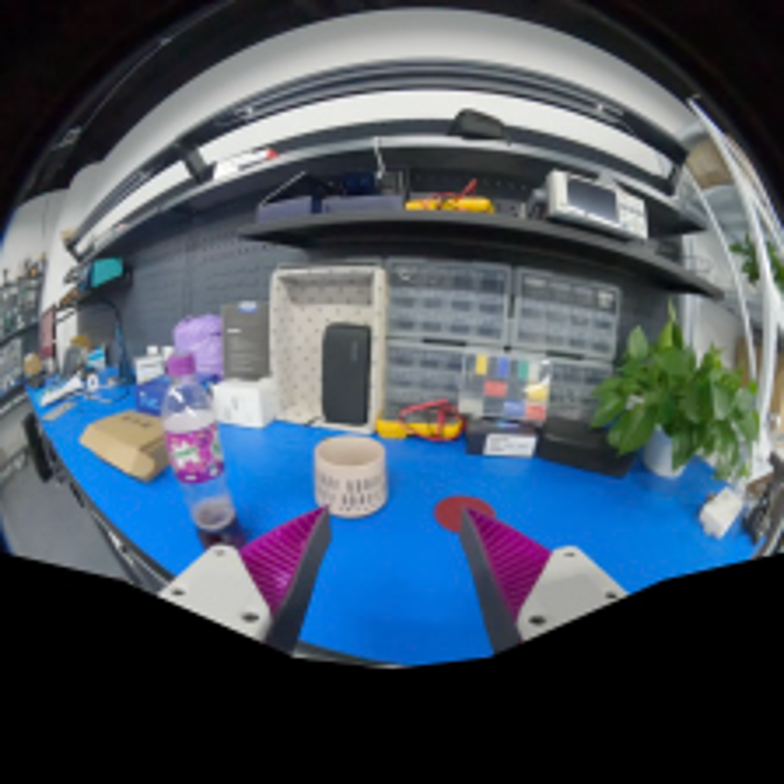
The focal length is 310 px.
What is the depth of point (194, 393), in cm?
23.7
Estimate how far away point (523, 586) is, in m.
0.080
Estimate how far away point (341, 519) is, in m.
0.384
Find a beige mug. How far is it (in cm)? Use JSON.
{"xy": [348, 470], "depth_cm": 35.8}
